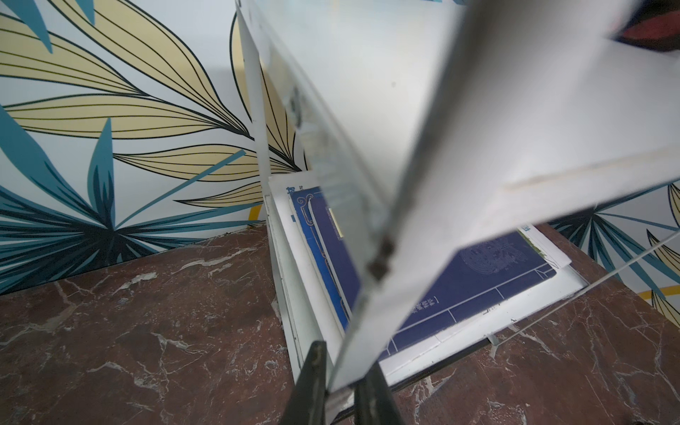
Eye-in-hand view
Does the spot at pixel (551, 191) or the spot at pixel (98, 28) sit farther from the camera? The spot at pixel (98, 28).
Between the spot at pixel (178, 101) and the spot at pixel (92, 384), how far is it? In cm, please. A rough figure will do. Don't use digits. Thirty-three centimetres.
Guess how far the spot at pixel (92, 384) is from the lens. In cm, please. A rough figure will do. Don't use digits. Twenty-eight centimetres.
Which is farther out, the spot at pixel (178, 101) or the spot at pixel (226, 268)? The spot at pixel (226, 268).
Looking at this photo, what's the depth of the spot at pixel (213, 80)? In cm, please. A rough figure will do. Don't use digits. Thirty centimetres.
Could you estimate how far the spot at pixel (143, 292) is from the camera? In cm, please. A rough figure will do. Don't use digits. Thirty-six centimetres.
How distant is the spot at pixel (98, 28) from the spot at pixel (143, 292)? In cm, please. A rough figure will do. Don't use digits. Thirty-one centimetres.
